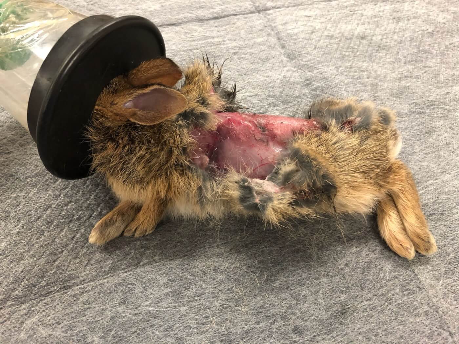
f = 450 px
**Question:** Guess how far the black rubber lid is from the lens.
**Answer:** The camera is 189 millimetres from the black rubber lid.

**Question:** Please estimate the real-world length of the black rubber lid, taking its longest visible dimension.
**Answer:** Roughly 70 millimetres.

